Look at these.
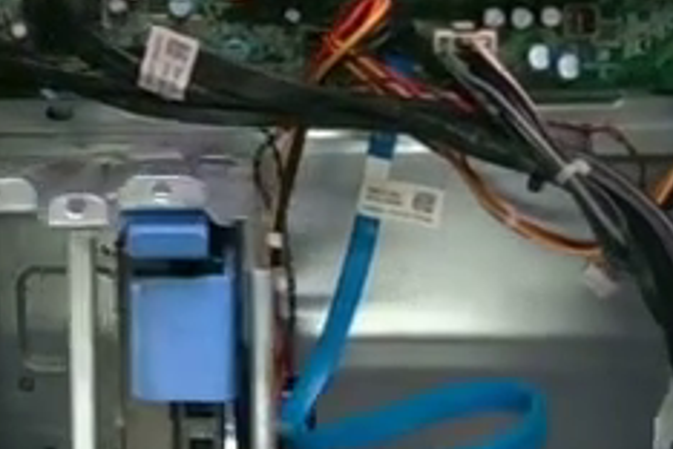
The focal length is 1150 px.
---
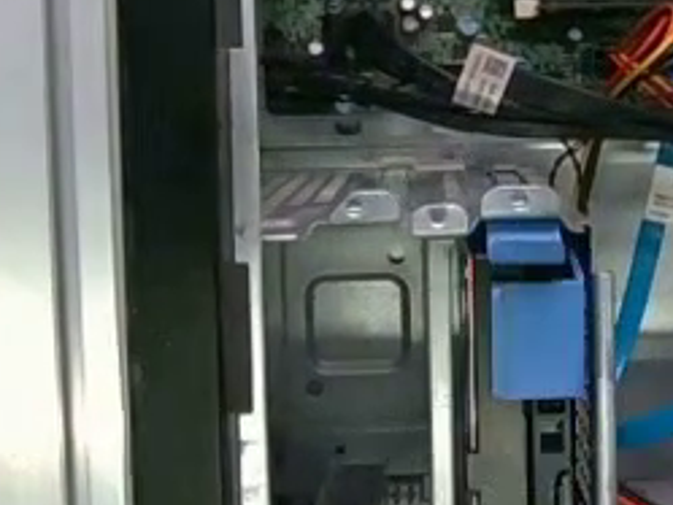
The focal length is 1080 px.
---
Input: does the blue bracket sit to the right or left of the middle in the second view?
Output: right
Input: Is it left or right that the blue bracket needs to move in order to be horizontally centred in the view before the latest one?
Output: right
